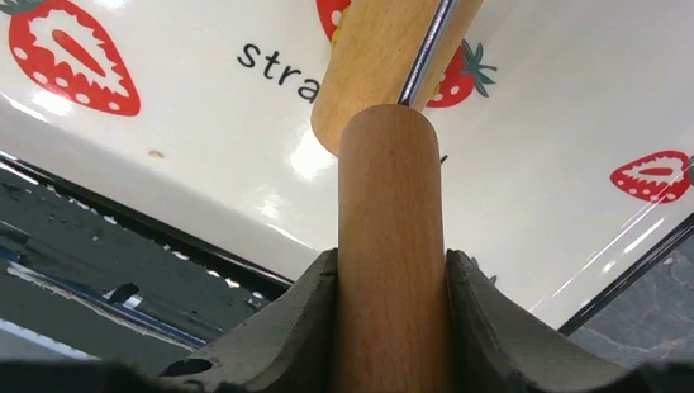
What distance separates the point at <361, 164> from the camera? Roughly is fine.
Answer: roughly 14 cm
What is the true 3D distance from the point at <630, 57> to the point at <295, 53>? Roughly is fine.
Answer: roughly 15 cm
How much distance separates the camera from the point at <630, 57>? Roughly is fine.
Answer: roughly 23 cm
What is the distance between the camera and the point at <364, 28>? Roughly is fine.
Answer: roughly 18 cm
distance camera the point at <622, 67>
Roughly is fine.
Answer: roughly 23 cm
I'd like the distance from the camera to the point at <310, 75>. Roughly is fine.
Answer: roughly 25 cm
How far does the point at <295, 53> lie from the point of view of this shot? Roughly is fine.
Answer: roughly 24 cm
Is the point at <688, 230> less than 17 cm from the camera?
Answer: no
